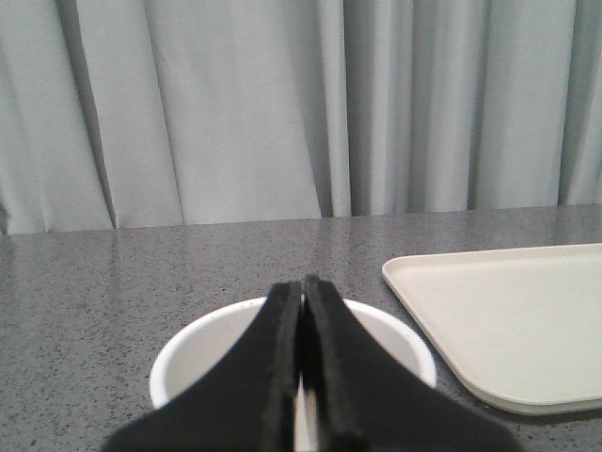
[INFO] true distance point (241, 321) to point (429, 252): 35 cm
[INFO] point (541, 203) camera distance: 69 cm
[INFO] point (436, 41) vs point (241, 321) closest: point (241, 321)
[INFO] measured distance point (530, 16) to point (413, 204): 30 cm
[INFO] lens-to-point (342, 257) distance: 49 cm
[INFO] nearest to cam (point (429, 252)|point (413, 204)): point (429, 252)
[INFO] point (530, 16) range from camera: 63 cm
[INFO] line length point (541, 203) to point (342, 257): 37 cm
